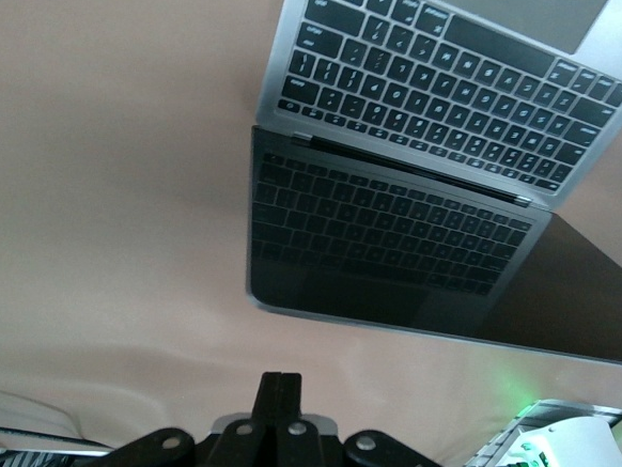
Depth order question: does the spot at 388,148 come after the spot at 267,11 going away from the camera?
A) Yes B) No
=> A)
Quick one: depth of the spot at 377,427?
A) 59 centimetres B) 39 centimetres C) 26 centimetres
=> A)
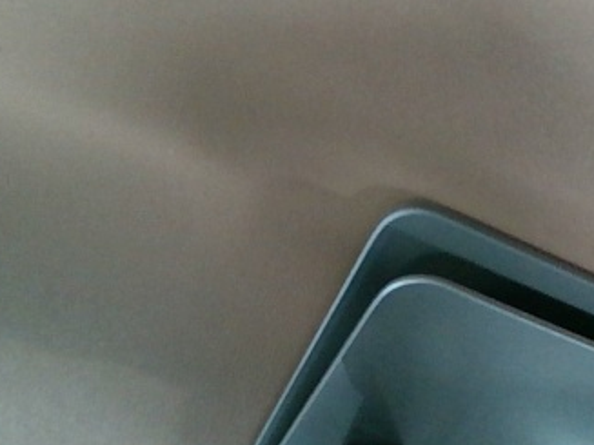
Depth order question: does the spot at 482,15 come after the spot at 364,238 going away from the camera?
A) Yes B) No
=> B)
Quick one: depth of the spot at 120,385?
A) 36 centimetres B) 19 centimetres C) 26 centimetres
=> B)
